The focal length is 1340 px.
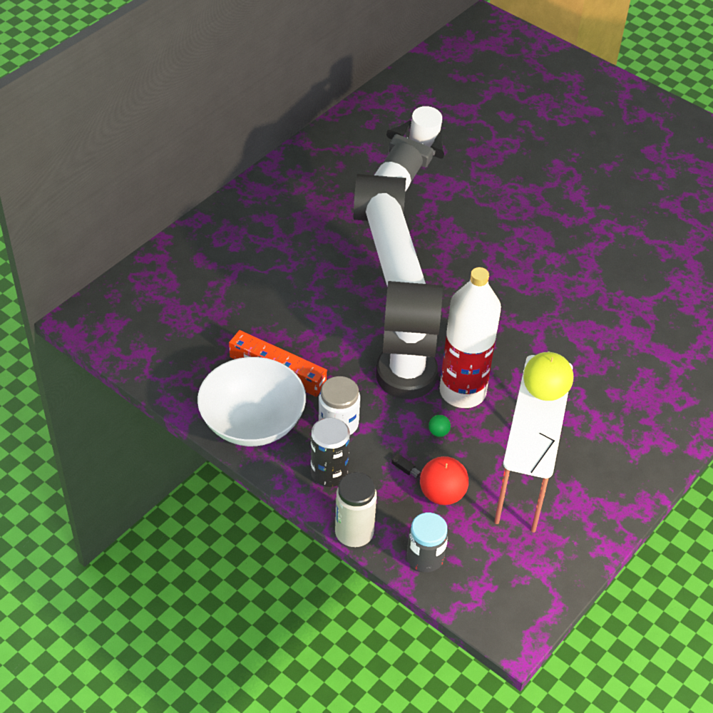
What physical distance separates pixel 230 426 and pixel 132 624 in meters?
0.920

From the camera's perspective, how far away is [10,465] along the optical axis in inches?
134.94

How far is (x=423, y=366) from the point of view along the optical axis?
2476 millimetres

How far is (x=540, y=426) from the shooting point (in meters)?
2.213

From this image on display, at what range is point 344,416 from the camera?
2.375 meters

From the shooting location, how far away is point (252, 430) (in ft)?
7.966

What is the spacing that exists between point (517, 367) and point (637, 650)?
3.143 ft

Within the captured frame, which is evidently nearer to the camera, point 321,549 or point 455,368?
point 455,368

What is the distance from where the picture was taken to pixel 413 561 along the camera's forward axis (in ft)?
7.336

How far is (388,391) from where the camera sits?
2.490 m

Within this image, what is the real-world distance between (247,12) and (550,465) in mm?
1090

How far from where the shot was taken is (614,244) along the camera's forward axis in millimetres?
2779

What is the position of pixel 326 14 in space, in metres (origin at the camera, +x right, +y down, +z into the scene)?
(-0.064, -0.721, 2.825)

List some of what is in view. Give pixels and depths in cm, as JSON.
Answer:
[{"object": "bowl", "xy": [252, 401], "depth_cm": 247.1}, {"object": "jar", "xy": [340, 401], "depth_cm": 235.8}]

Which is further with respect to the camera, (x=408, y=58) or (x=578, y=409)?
(x=408, y=58)

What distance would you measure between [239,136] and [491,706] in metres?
1.389

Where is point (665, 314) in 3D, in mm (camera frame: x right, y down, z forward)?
(612, -84, 2654)
